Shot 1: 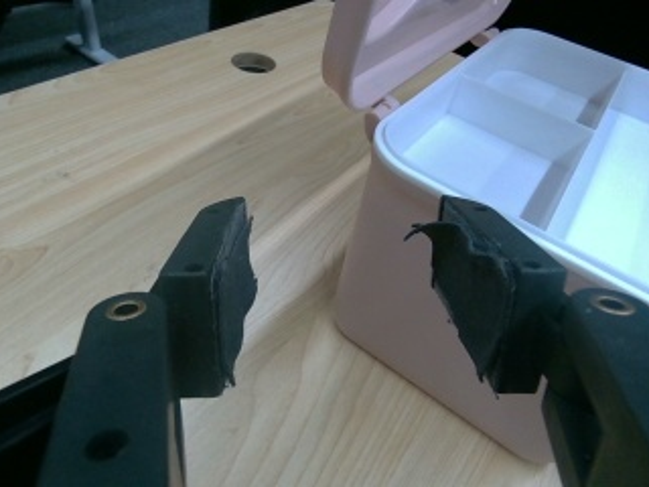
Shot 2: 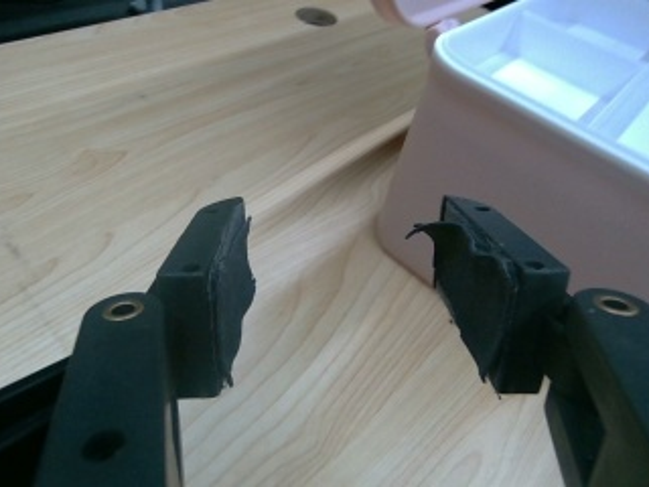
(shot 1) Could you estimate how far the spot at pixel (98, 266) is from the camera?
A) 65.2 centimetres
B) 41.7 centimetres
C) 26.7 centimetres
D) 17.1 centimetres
C

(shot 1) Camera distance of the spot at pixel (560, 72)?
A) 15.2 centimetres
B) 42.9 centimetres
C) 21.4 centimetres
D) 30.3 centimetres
D

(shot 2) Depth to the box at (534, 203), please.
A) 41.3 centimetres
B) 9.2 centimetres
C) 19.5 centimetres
C

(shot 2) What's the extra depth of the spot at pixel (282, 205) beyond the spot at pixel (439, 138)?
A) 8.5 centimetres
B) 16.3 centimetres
A

